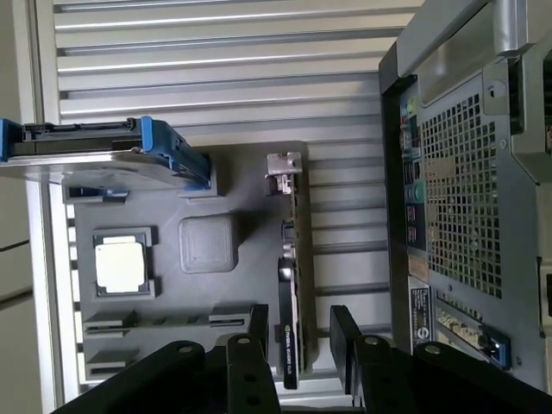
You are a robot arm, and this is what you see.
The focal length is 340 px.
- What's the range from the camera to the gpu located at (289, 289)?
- That's 9.4 inches.
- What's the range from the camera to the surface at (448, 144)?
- That's 8.6 inches.
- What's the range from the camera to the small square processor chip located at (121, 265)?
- That's 11.7 inches.
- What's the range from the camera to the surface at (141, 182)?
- That's 9.8 inches.
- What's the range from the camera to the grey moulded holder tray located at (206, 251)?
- That's 6.9 inches.
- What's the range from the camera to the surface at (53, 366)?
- That's 12.7 inches.
